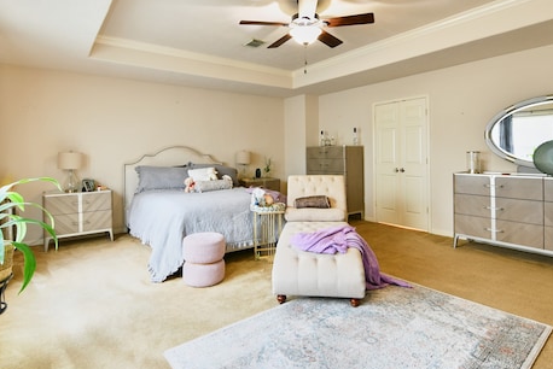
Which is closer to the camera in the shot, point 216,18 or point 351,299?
point 351,299

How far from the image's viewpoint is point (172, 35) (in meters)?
4.00

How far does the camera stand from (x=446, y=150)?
16.2 ft

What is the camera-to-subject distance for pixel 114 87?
5034 millimetres

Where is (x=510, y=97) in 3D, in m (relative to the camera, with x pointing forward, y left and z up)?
(4.23, -3.09, 1.17)

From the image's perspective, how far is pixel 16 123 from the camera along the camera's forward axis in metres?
4.38

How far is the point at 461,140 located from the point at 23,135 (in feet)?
20.8

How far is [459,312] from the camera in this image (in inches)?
105

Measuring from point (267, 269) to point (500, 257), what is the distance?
2.85 metres

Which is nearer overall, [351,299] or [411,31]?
[351,299]

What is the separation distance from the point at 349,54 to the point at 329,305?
3749 millimetres

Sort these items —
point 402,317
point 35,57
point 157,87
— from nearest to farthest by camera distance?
point 402,317 < point 35,57 < point 157,87

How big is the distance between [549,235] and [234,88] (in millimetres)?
5022

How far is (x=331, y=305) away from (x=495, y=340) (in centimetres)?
114

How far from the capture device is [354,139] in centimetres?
623

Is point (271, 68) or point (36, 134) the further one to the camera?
point (271, 68)

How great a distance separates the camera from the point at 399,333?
239 centimetres

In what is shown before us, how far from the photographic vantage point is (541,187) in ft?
12.2

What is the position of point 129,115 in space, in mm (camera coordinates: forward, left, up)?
(5211, 2441, 1168)

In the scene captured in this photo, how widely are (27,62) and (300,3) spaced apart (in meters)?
3.84

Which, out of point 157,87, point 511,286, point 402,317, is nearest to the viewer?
point 402,317

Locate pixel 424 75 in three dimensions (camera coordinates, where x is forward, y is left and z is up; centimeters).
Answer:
(504, -236, 176)

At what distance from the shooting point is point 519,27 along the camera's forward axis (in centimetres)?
320
